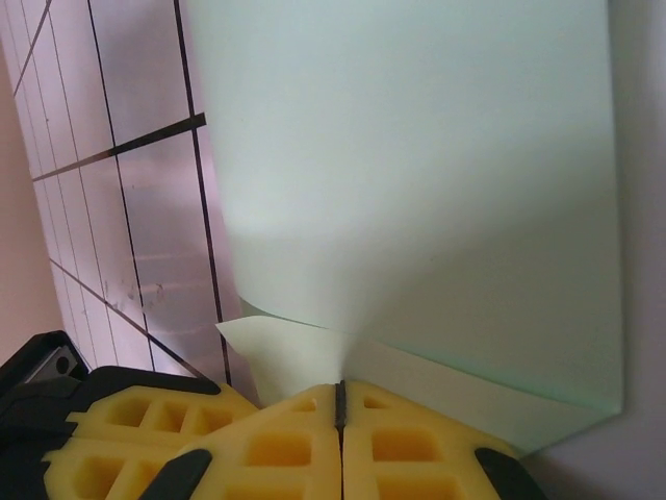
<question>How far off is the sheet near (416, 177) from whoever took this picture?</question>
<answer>around 7.1 cm</answer>
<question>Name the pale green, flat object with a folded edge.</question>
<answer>A sheet of paper</answer>
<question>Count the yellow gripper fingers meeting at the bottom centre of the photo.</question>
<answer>Two</answer>
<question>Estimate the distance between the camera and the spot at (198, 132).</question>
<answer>around 13.3 cm</answer>
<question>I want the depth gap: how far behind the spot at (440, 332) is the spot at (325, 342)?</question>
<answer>around 2.7 cm</answer>
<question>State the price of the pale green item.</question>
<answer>The photo doesn't show what it cost, so I can't tell.</answer>
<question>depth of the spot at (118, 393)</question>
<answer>around 11.8 cm</answer>
